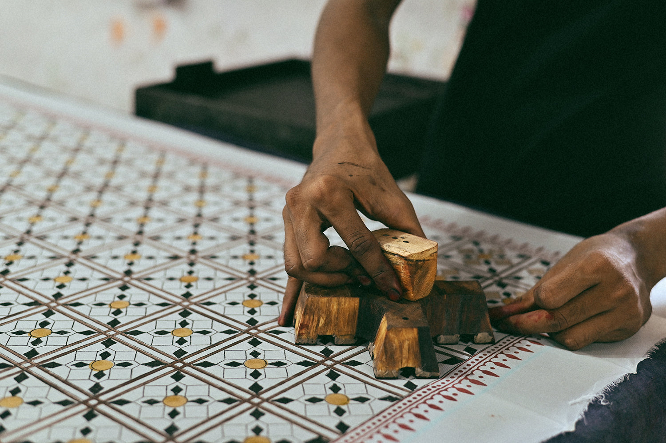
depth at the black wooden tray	1.56 meters
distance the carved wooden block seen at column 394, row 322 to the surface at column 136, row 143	0.70 meters
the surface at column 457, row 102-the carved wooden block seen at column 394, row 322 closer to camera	the carved wooden block seen at column 394, row 322
